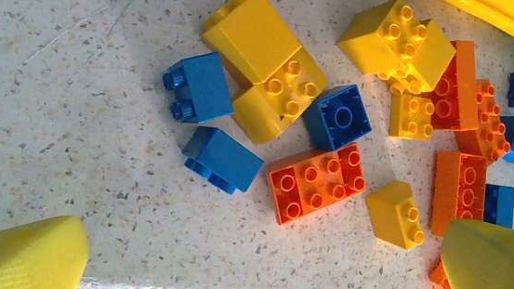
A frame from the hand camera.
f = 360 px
Q1. If a horizontal line swept up the image from its bottom edge, which would it touch first, the blue brick at 216,155 or the yellow lego at 393,211?
A) the blue brick
B) the yellow lego
A1. B

Q2. Which side of the image centre is crowded by the yellow lego at 393,211, right or left?
A) left
B) right
A2. B

Q3. If you cut the photo vertically between the blue brick at 216,155 and the yellow lego at 393,211, would the yellow lego at 393,211 be on the left-hand piece?
A) no
B) yes
A3. A

